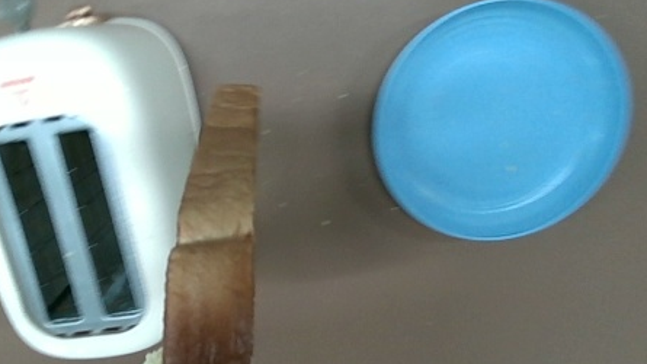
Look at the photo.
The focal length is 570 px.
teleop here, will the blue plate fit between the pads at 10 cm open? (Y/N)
N
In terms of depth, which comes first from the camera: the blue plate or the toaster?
the toaster
